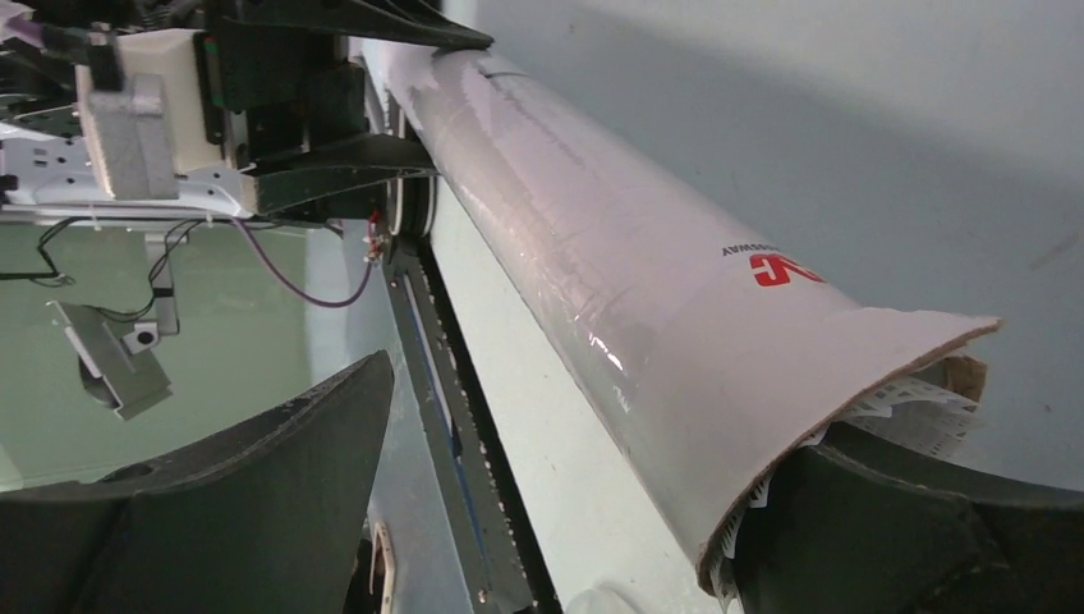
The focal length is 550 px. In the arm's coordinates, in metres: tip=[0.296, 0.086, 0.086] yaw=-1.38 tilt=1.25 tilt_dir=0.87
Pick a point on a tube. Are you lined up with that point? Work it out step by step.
Tube: at (639, 294)
Spot straight below the gripper: (746, 351)
Error right in the picture ≈ 0.033 m (measured parallel to the ground, though from here the point appears left of the landing spot)
Error up in the picture ≈ 0.021 m
Picture right, in the arm's axes = (cos(yaw), sin(yaw)) = (cos(-1.38), sin(-1.38)) = (0.190, -0.982)
Picture up, in the arm's axes = (-sin(yaw), cos(yaw)) = (0.982, 0.190)
Move = error right × picture right + error up × picture up = 0.033 × (0.190, -0.982) + 0.021 × (0.982, 0.190) = (0.027, -0.028) m
Target = tip + move = (0.296, 0.086) + (0.027, -0.028) = (0.323, 0.058) m
Length of the move = √(0.027² + (-0.028)²) = 0.039 m
Lined up (within 0.02 m)? 0.039 ≥ 0.02, so no
